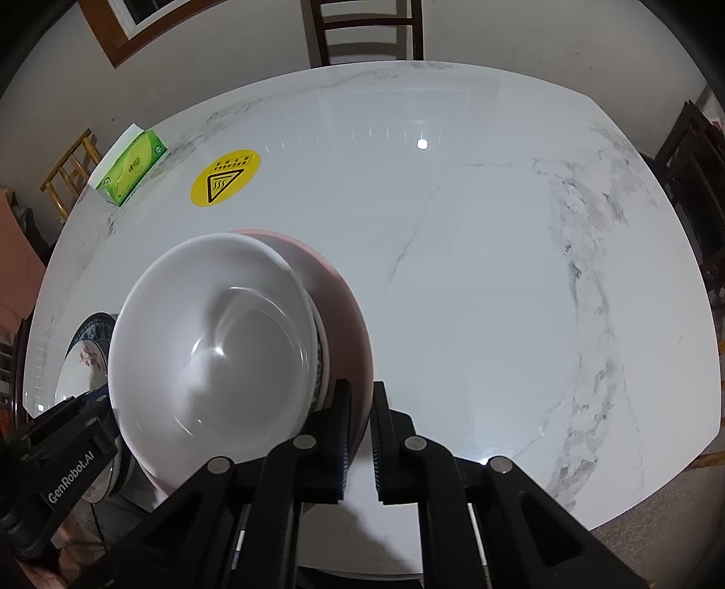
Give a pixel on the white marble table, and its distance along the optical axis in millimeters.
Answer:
(476, 272), 201 millimeters

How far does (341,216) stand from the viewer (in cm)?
23.3

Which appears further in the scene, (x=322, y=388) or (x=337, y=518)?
(x=337, y=518)

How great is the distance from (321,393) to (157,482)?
98 mm

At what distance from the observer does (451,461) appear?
0.067 m

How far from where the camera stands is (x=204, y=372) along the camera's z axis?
143 millimetres

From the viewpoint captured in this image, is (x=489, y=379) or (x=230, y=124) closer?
(x=489, y=379)

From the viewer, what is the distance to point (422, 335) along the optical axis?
0.625 ft

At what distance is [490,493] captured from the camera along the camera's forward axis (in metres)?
0.057

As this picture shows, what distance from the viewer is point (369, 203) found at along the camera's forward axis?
23.5cm

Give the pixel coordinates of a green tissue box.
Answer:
(131,170)

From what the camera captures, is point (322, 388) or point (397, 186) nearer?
point (322, 388)

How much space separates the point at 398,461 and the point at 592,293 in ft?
0.765

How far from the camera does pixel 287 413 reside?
141 mm

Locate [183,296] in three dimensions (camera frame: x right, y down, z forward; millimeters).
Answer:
(-95, -10, 130)

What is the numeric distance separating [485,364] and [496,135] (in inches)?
10.88

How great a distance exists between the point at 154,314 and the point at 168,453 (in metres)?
0.075

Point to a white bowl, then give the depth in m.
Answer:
(212,345), 0.148 m

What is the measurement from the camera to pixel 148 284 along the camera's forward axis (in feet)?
0.376

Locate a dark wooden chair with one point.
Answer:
[370,23]

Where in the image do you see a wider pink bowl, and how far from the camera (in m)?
[335,290], 0.122 m

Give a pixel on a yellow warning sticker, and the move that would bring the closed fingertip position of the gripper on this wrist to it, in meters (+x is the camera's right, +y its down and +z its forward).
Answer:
[225, 177], offset (-0.161, -0.200, 0.150)

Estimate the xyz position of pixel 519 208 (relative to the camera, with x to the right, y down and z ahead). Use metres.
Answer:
(0.152, -0.100, 0.217)
